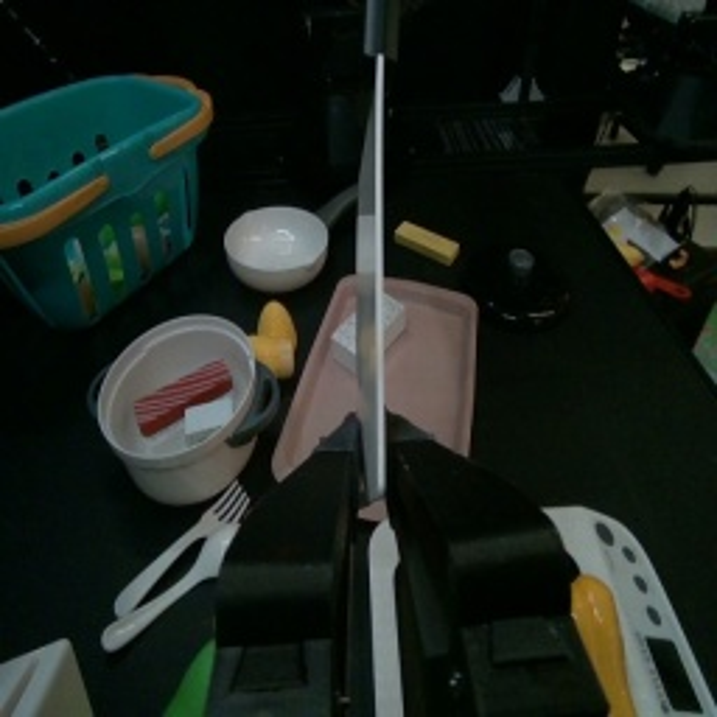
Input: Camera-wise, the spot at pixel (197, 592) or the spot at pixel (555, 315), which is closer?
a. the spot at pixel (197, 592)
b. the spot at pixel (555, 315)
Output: a
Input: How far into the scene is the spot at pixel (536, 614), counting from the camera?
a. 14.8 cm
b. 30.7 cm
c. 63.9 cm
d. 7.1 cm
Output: d
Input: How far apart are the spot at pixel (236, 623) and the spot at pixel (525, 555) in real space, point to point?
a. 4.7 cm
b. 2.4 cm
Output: a
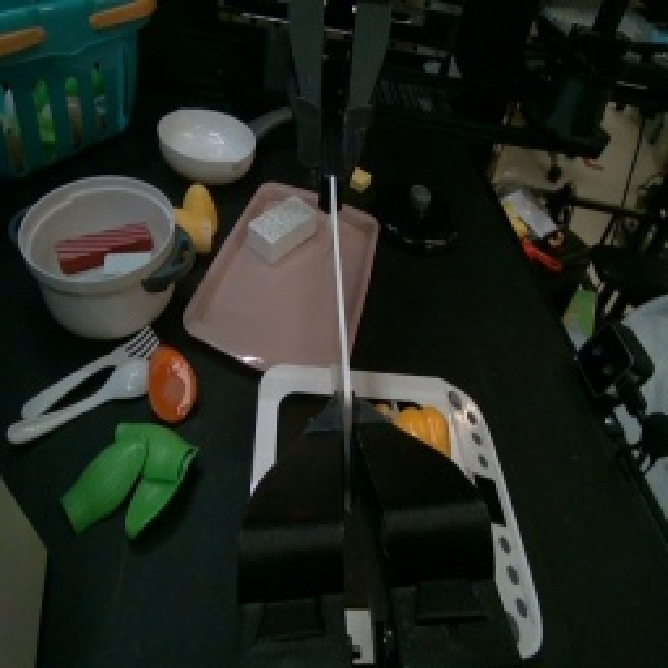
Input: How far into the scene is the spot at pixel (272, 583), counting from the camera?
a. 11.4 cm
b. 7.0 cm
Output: b
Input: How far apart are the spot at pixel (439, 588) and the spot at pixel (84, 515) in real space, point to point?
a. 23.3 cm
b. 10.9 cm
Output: a
